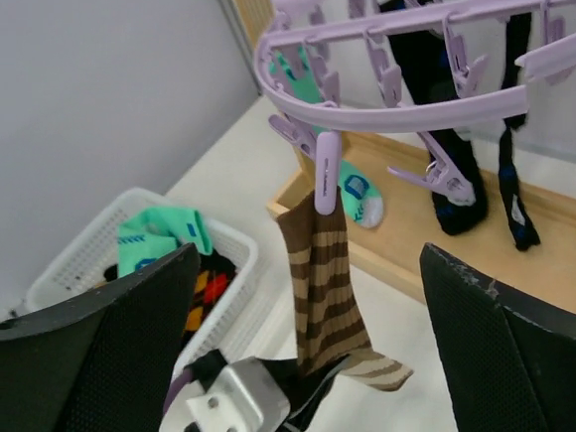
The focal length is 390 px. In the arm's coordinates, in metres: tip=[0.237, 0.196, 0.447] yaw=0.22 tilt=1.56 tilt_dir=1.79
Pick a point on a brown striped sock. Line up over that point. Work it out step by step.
Brown striped sock: pixel (332, 333)
Going straight down, the gripper lands at: (390, 429)
Offset right in the image ≈ -0.027 m
Offset up in the image ≈ 0.037 m
Image right, in the arm's axes = (cos(yaw), sin(yaw)) = (cos(0.22), sin(0.22)) = (0.976, 0.218)
Image up, in the arm's axes = (-sin(yaw), cos(yaw)) = (-0.218, 0.976)
Move = offset right · image right + offset up · image up = -0.027 · (0.976, 0.218) + 0.037 · (-0.218, 0.976) = (-0.034, 0.030) m
Target = tip + move = (0.237, 0.196) + (-0.034, 0.030) = (0.203, 0.226) m
Distance to move = √((-0.034)² + 0.030²) = 0.045 m
Lined up before the move (within 0.02 m)? 0.045 ≥ 0.02, so no
